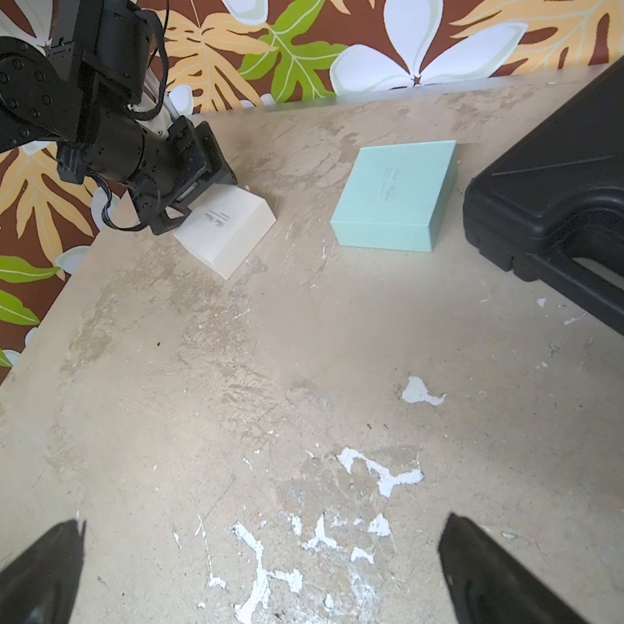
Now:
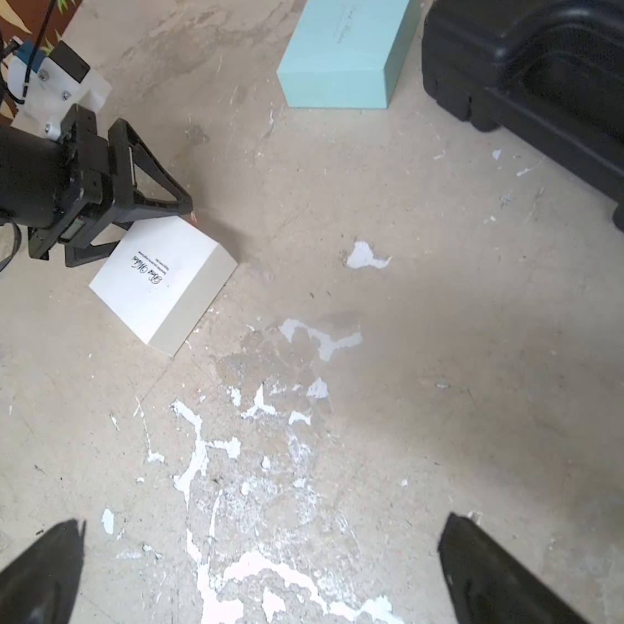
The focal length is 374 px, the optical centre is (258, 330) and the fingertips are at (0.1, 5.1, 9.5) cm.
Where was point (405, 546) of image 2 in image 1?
out of view
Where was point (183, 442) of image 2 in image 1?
[245, 568]
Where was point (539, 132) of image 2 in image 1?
[584, 297]
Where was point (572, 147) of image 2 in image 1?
[617, 315]
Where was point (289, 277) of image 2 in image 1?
[346, 406]
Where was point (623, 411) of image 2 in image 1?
out of view
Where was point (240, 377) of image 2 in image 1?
[301, 505]
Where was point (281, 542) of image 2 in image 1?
out of view
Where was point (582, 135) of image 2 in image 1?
out of view
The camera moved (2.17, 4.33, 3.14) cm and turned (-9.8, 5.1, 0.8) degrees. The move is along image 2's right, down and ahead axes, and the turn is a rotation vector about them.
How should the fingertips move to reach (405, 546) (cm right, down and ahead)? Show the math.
Match in image 1: out of view, so can't triangulate
Depth ~ 21.5 cm
Right of the camera ~ 8.5 cm
Down from the camera ~ 11.6 cm
Offset = (right, down, depth) - fingertips = (8.5, 11.6, 21.5) - (0.1, 5.1, 9.5) = (8.4, 6.5, 12.0) cm
Between the fingers? no
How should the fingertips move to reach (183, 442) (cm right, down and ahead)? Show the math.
Match in image 1: (245, 568)
Lens distortion: small, but non-square pixels can throw off triangulation
Depth ~ 28.9 cm
Right of the camera ~ -5.7 cm
Down from the camera ~ 8.1 cm
Offset = (right, down, depth) - fingertips = (-5.7, 8.1, 28.9) - (0.1, 5.1, 9.5) = (-5.8, 3.0, 19.4) cm
Between the fingers? no
